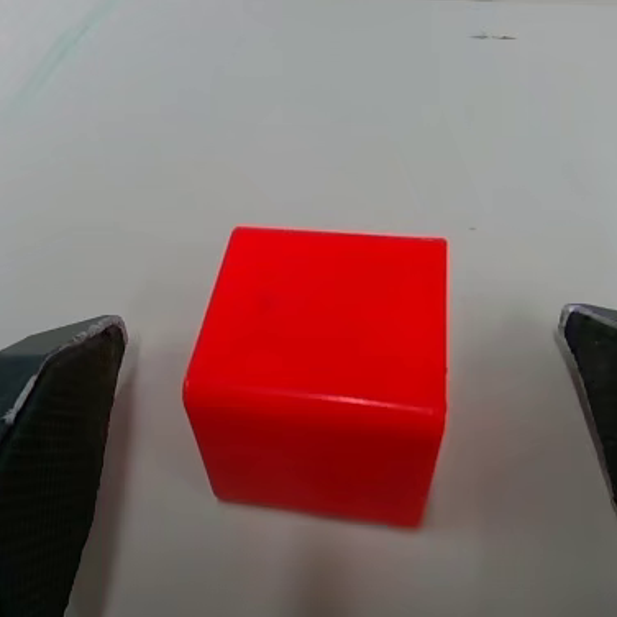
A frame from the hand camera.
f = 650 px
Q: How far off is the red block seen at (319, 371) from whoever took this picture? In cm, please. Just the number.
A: 7.5
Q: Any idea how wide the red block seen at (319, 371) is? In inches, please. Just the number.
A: 1.2
